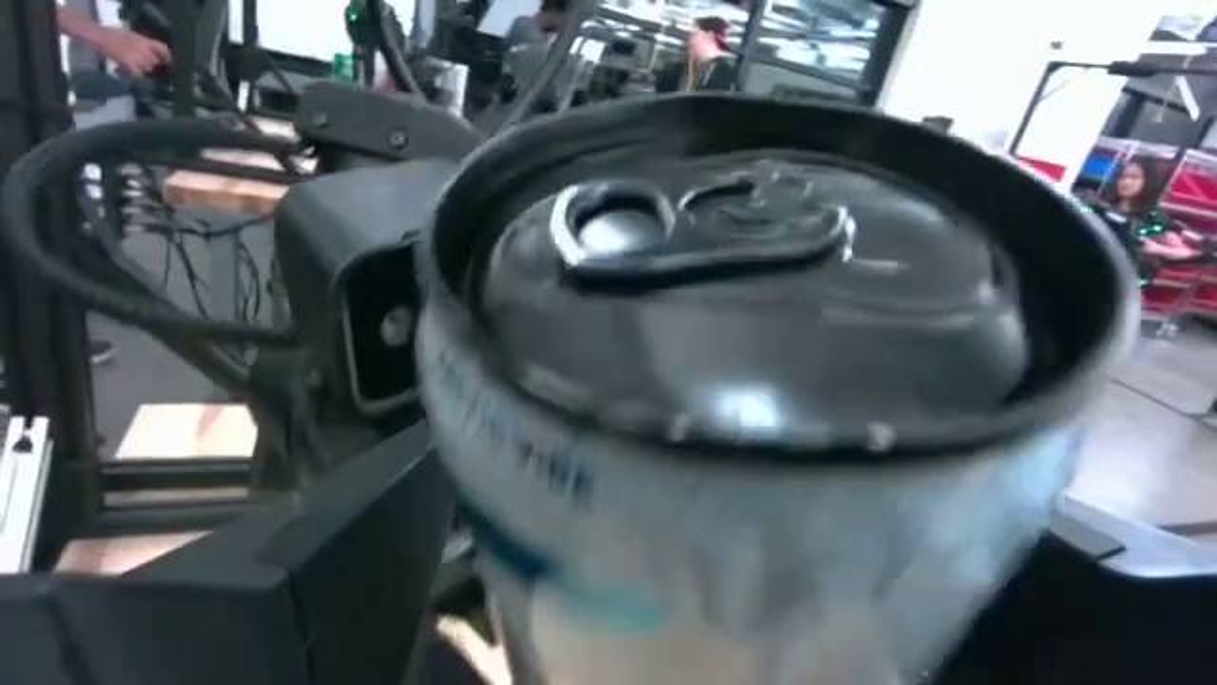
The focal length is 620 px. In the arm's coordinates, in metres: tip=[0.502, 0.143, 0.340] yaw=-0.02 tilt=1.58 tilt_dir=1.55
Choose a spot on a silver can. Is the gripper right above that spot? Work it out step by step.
Silver can: pixel (763, 362)
Where the gripper would land: (665, 444)
Error right in the picture ≈ 0.000 m
Error up in the picture ≈ -0.039 m (as if seen from straight overhead; perspective puts the point's pixel above the landing spot)
Picture right, in the arm's axes = (cos(yaw), sin(yaw)) = (cos(-0.02), sin(-0.02)) = (1.000, -0.020)
Picture up, in the arm's axes = (-sin(yaw), cos(yaw)) = (0.020, 1.000)
Move = error right × picture right + error up × picture up = 0.000 × (1.000, -0.020) + (-0.039) × (0.020, 1.000) = (-0.001, -0.039) m
New position = tip + move = (0.502, 0.143) + (-0.001, -0.039) = (0.501, 0.104) m
Length of the move = √((-0.001)² + (-0.039)²) = 0.039 m
Lined up (within 0.02 m)? 0.039 ≥ 0.02, so no
